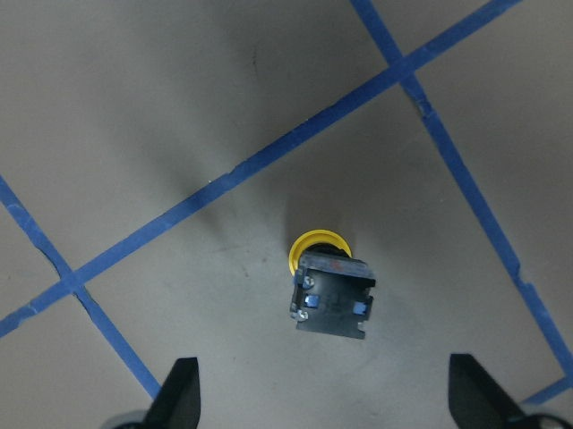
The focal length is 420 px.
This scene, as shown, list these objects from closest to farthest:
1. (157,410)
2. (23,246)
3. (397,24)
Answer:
1. (157,410)
2. (397,24)
3. (23,246)

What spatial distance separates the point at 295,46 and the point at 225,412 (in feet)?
0.800

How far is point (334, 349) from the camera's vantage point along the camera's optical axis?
0.279 m

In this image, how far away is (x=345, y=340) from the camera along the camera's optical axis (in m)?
0.278

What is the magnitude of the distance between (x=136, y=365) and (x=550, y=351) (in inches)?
10.94

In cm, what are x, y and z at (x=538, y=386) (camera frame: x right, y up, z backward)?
(16.7, -11.8, -28.5)

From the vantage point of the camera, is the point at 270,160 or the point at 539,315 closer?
the point at 270,160

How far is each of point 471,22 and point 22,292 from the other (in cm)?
32.2

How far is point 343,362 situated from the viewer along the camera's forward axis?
11.06 inches

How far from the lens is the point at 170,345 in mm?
278

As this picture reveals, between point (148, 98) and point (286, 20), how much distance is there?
0.093 m

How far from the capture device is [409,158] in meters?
0.254

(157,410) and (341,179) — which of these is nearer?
(157,410)

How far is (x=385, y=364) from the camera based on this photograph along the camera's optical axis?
28.1 cm

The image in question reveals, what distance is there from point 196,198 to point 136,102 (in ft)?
0.218

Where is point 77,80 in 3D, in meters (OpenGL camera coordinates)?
(-0.126, 0.078, -0.244)

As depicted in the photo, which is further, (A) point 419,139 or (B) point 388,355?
(B) point 388,355

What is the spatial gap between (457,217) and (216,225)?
15.1 cm

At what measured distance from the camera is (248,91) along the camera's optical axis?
0.246 m

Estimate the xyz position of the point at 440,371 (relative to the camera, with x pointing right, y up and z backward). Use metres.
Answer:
(0.099, -0.106, -0.282)

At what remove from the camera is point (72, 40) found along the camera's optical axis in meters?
0.239

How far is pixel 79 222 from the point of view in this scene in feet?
0.854

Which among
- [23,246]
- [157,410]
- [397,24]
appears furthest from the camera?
[23,246]
